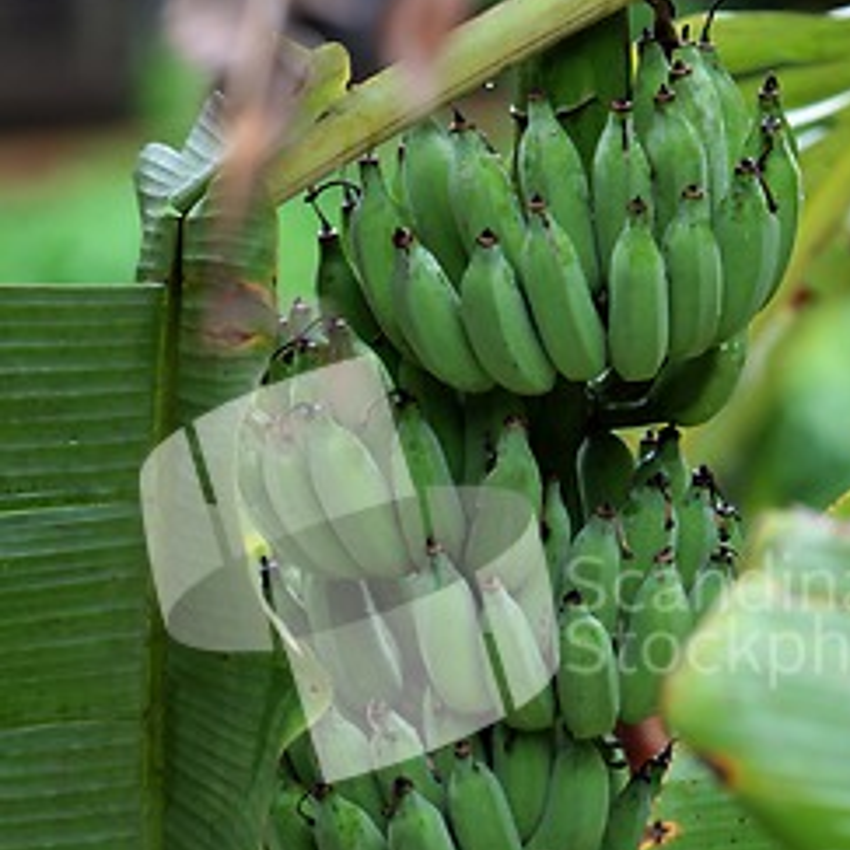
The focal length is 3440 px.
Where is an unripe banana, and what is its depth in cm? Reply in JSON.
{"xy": [557, 180], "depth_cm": 208.2}
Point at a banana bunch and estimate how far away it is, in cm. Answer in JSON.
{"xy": [578, 246], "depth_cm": 209.5}
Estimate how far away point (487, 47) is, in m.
1.952
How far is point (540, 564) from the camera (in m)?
2.083
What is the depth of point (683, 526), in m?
2.159
